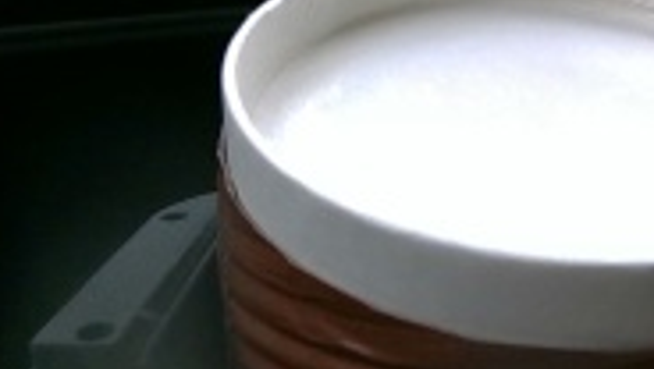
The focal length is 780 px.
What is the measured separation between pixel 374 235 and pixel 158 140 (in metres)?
1.341

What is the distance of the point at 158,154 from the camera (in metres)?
1.369

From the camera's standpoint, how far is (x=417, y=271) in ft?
0.186

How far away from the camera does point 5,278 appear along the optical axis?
4.265 ft

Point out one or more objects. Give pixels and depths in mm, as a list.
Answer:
- cup [545,299]: 54 mm

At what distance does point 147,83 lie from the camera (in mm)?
1345

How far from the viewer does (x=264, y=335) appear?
6.8cm

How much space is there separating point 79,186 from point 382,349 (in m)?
1.325

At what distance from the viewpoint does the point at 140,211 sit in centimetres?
137.0

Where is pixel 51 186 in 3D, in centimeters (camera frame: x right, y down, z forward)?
(-43.0, 0.3, 130.5)

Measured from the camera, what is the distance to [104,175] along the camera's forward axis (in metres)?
1.337

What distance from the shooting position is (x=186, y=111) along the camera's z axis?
138.0 cm

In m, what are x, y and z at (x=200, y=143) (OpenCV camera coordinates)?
(-0.214, -0.071, 1.397)
